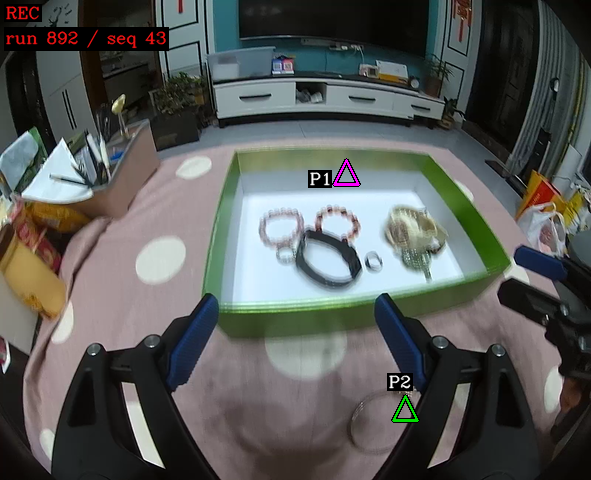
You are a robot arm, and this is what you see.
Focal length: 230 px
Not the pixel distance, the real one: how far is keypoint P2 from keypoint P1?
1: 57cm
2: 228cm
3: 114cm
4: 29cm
4
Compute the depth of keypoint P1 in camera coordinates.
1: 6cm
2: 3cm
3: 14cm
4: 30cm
4
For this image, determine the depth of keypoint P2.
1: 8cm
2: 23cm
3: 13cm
3
